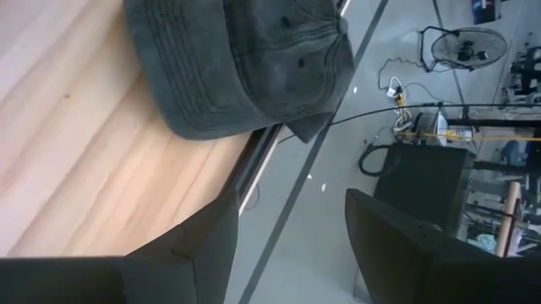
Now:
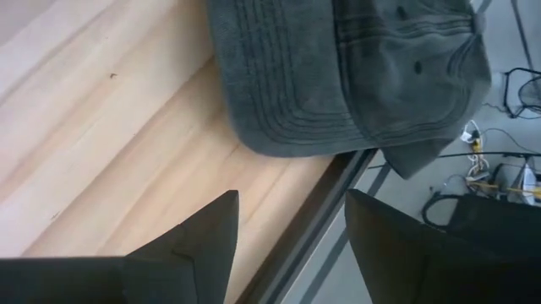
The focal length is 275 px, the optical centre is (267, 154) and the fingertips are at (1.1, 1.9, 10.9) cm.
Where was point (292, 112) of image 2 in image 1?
[209, 108]
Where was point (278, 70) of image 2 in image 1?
[193, 82]
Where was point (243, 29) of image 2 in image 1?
[163, 58]
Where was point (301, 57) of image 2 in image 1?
[208, 71]
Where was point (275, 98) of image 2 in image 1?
[194, 101]
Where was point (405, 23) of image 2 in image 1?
[284, 35]
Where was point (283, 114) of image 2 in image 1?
[202, 111]
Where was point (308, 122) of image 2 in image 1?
[222, 113]
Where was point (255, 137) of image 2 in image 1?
[184, 129]
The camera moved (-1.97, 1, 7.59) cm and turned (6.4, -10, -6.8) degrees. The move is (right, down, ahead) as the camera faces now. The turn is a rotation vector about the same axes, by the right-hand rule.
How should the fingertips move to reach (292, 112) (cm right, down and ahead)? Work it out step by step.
Match in image 1: (209, 108)
Lens distortion: small
Corrected for the turn = (209, 108) rotated by (-6.4, 10, 6.8) degrees = (262, 136)
Parallax in x = 262 − 292 = -30 px
Pixels from centre = 262 − 267 = -5 px
Depth = (focal length × move right − pixels from centre × move ahead) / parallax = (275 × (-1.97) − (-5) × 7.59) / (-30) = (-541.75 − (-37.95)) / (-30) = -503.8 / (-30) = 16.8 cm
Right of the camera = (x − centre x) × depth / focal length = (292 − 267) × 16.8 / 275 = 1.5 cm
Down from the camera = (y − centre y) × depth / focal length = (112 − 154) × 16.8 / 275 = -2.6 cm
Offset = (right, down, depth) − fingertips = (1.5, -2.6, 16.8) − (1.1, 1.9, 10.9) = (0.4, -4.5, 5.9) cm
Between the fingers? no
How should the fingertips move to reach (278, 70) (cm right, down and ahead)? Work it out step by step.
Match in image 1: (193, 82)
Lens distortion: small
Corrected for the turn = (193, 82) rotated by (-6.4, 10, 6.8) degrees = (250, 111)
Parallax in y = 111 − 70 = 41 px
Pixels from centre = 111 − 154 = -43 px
Depth = (focal length × move down − pixels from centre × move ahead) / parallax = (275 × 1 − (-43) × 7.59) / 41 = (275 − (-326.37)) / 41 = 601.37 / 41 = 14.7 cm
Right of the camera = (x − centre x) × depth / focal length = (278 − 267) × 14.7 / 275 = 0.6 cm
Down from the camera = (y − centre y) × depth / focal length = (70 − 154) × 14.7 / 275 = -4.5 cm
Offset = (right, down, depth) − fingertips = (0.6, -4.5, 14.7) − (1.1, 1.9, 10.9) = (-0.5, -6.4, 3.8) cm
Between the fingers? no
